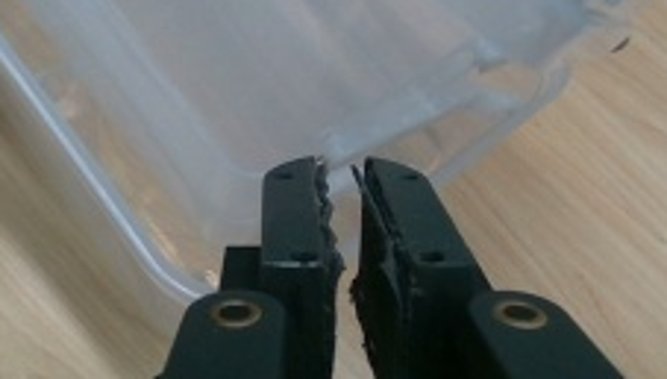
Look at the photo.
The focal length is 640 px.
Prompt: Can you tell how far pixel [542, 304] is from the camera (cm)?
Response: 7.5 centimeters

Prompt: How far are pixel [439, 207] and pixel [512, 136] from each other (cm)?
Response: 28.1 centimeters

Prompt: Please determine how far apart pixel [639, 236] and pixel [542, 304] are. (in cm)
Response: 31.6 centimeters

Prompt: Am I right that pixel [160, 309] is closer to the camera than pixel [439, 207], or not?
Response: no

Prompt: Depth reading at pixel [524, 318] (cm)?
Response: 7.4 centimeters

